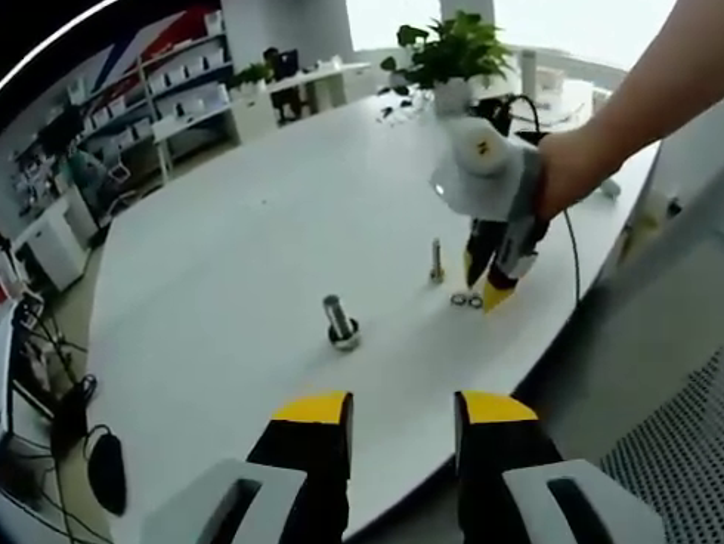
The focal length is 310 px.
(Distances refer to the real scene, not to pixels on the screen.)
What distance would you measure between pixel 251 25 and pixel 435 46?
5.067 meters

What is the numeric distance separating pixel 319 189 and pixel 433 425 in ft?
1.703

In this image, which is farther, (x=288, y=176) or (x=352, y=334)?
(x=288, y=176)

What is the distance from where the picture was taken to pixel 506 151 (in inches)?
7.45

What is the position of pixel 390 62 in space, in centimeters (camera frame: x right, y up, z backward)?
(7.9, 70.1, -88.3)

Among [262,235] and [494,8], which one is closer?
[262,235]

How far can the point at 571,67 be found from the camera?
160.2cm

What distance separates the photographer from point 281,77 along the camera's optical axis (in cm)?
322.6

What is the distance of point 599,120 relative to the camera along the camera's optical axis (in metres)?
0.179

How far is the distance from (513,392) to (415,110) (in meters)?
1.021

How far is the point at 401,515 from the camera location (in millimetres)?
212

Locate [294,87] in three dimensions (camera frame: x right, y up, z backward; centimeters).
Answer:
(-94.8, 238.0, -354.5)

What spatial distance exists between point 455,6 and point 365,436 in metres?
3.210

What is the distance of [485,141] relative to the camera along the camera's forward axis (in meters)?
0.189

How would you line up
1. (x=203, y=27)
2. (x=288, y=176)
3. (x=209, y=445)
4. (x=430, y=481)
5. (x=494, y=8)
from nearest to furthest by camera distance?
(x=430, y=481)
(x=209, y=445)
(x=288, y=176)
(x=494, y=8)
(x=203, y=27)

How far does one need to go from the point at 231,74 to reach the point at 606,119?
5.615 m

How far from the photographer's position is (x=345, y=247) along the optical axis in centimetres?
47.9

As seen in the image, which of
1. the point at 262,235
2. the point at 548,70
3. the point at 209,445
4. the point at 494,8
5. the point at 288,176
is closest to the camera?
the point at 209,445

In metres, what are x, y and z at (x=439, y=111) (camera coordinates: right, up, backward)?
(0.257, 0.551, -0.953)

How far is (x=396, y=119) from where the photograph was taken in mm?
945

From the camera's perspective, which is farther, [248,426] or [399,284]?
[399,284]

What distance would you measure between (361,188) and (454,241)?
25.1cm

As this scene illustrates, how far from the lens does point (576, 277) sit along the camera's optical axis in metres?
0.329
